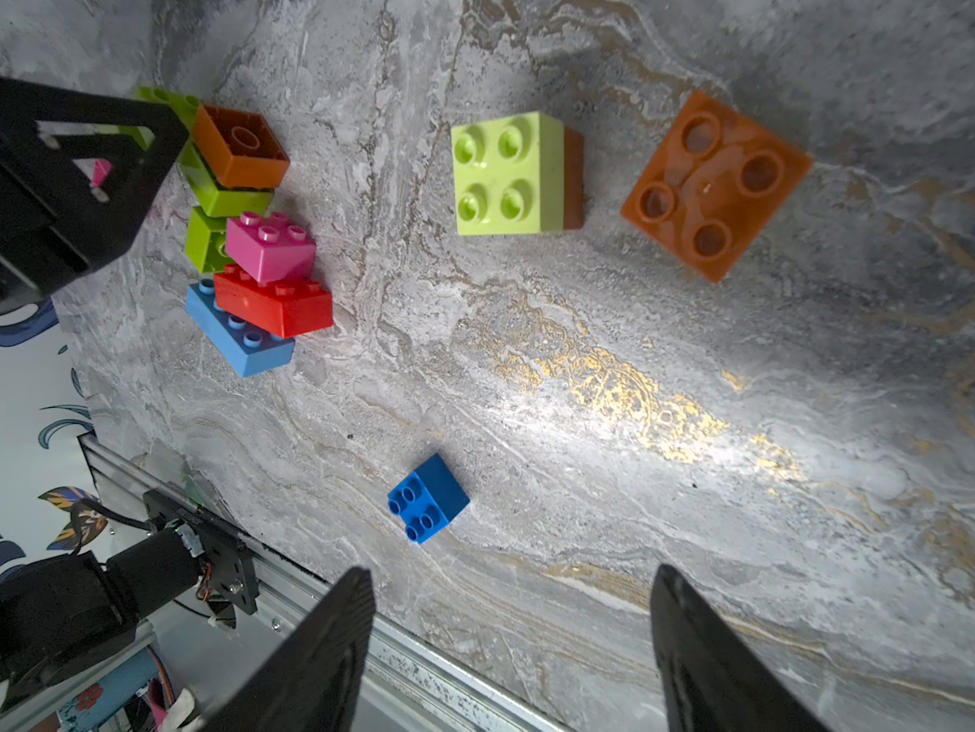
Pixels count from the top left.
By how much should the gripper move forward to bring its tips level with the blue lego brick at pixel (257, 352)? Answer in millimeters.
157 millimeters in the pointing direction.
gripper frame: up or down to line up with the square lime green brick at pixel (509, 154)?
Move up.
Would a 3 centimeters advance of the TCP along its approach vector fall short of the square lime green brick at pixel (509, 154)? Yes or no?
Yes.
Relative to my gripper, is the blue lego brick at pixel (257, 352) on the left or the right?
Left for the blue lego brick at pixel (257, 352).
